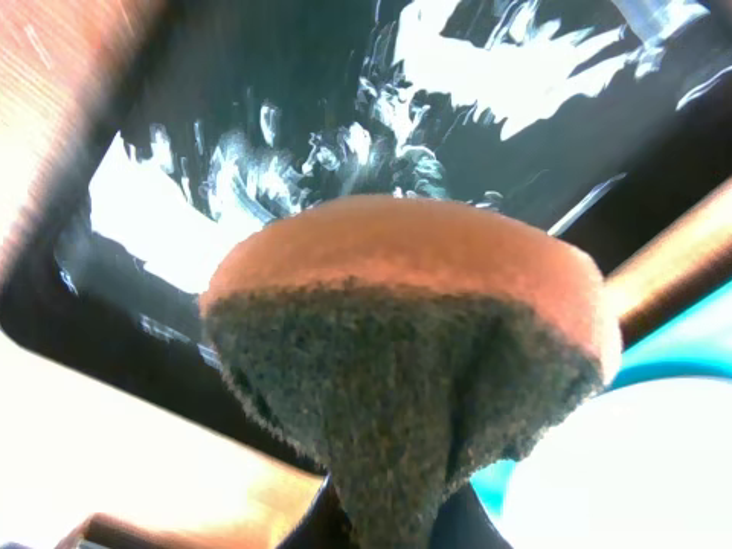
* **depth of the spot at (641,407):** 0.290 metres
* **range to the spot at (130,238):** 0.231 metres
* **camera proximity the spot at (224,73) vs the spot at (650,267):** the spot at (224,73)
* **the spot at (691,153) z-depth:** 0.191 metres
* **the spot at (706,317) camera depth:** 0.251 metres
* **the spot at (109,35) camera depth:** 0.186 metres
